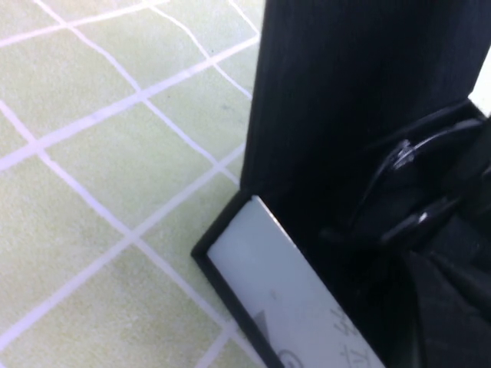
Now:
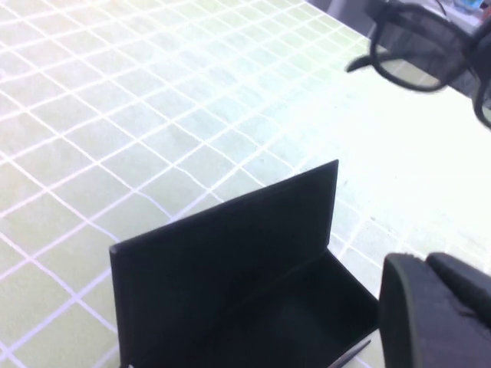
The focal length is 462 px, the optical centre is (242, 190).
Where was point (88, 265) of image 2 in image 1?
[154, 59]
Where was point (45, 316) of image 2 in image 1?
[96, 108]
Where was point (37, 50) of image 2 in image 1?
out of view
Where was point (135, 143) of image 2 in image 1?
out of view
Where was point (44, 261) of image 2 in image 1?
[87, 35]
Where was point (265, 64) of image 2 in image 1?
out of view
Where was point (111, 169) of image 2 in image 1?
out of view
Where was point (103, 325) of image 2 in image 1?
[184, 141]
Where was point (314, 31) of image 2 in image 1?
out of view
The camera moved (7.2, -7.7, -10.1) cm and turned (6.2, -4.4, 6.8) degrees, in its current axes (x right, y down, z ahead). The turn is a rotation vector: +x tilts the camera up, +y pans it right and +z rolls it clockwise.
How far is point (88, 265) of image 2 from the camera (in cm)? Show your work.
In image 1: (154, 59)
Lens distortion: small
Without the rotation = (154, 59) rotated by (-6.2, 4.4, -6.8) degrees = (180, 122)
Disparity in y = 122 - 265 = -143 px
Pixels from centre = 122 - 190 = -68 px
Depth = (focal length * move down - pixels from centre * move ahead) / disparity = (462 * (-7.7) - (-68) * (-10.1)) / (-143) = (-3557.4 - 686.8) / (-143) = -4244.2 / (-143) = 29.7 cm
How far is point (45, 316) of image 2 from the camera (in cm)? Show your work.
In image 1: (96, 108)
Lens distortion: small
Without the rotation = (96, 108) rotated by (-6.2, 4.4, -6.8) degrees = (130, 175)
Disparity in y = 175 - 316 = -141 px
Pixels from centre = 175 - 190 = -15 px
Depth = (focal length * move down - pixels from centre * move ahead) / disparity = (462 * (-7.7) - (-15) * (-10.1)) / (-141) = (-3557.4 - 151.5) / (-141) = -3708.9 / (-141) = 26.3 cm
